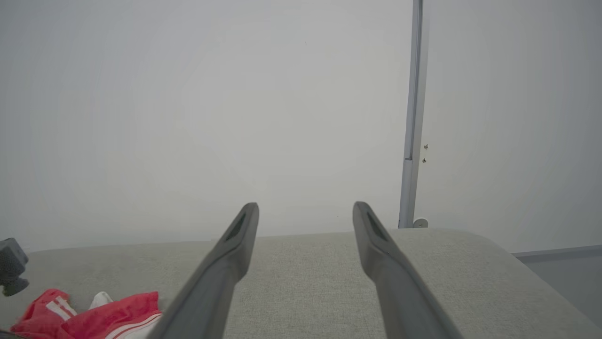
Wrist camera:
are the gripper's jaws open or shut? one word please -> open
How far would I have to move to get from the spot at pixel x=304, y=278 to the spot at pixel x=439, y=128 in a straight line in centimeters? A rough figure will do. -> 54 centimeters
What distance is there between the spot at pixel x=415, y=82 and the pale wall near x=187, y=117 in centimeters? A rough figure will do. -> 56 centimeters
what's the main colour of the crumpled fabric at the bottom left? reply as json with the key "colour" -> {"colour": "red"}
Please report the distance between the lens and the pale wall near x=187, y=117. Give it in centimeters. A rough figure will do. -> 55 centimeters
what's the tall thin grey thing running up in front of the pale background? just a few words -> a vertical metal post
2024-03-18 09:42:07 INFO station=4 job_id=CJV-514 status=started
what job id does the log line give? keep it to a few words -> CJV-514
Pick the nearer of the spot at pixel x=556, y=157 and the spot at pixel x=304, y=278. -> the spot at pixel x=304, y=278
